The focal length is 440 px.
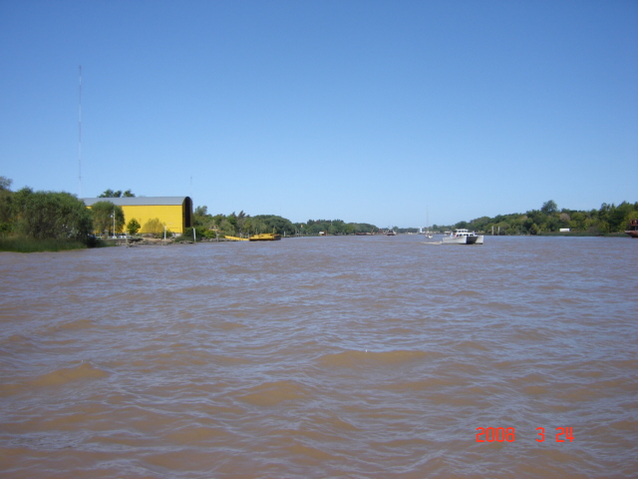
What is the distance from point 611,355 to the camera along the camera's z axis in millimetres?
5805

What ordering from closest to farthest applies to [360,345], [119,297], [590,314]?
[360,345], [590,314], [119,297]

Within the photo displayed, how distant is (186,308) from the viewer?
9.72 meters

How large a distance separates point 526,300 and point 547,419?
7300 mm

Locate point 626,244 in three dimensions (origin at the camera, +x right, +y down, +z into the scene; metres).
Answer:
(37.25, 0.66, 53.03)

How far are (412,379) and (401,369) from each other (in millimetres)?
375

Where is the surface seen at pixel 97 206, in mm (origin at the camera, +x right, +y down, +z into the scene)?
(-31868, -4798, 62906)

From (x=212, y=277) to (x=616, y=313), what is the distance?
1309 centimetres

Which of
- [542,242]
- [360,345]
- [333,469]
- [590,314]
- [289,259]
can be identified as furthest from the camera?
[542,242]

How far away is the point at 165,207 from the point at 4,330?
2842 inches

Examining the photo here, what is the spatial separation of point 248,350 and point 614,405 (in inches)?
169

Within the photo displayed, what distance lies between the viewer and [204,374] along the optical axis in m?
5.11

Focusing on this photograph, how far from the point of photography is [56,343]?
6.61 m

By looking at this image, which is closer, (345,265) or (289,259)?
(345,265)

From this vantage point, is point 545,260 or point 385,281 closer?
point 385,281

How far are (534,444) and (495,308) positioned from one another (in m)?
6.36

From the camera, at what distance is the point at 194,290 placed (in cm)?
1298

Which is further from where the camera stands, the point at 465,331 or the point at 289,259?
the point at 289,259

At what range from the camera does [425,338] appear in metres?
6.74

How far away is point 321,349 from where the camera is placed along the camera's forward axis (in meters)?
6.14

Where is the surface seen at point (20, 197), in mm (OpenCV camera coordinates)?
(-25380, -3601, 37219)

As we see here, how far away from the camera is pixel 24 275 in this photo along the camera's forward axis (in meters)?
17.2

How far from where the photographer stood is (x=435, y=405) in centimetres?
418
